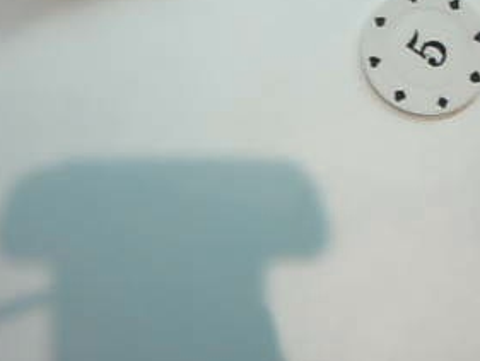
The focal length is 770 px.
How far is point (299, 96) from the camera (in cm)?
22.5
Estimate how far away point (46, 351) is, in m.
0.208
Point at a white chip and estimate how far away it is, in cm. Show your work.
Pixel: (424, 41)
Edge pixels: (380, 7), (472, 99)
Span in pixels = sqrt((472 - 380)^2 + (99 - 7)^2) = 130 px
Real span: about 3.9 cm
Depth = focal length * real span / span in pixels = 770 * 3.9 / 130 = 23.1 cm
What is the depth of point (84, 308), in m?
0.210
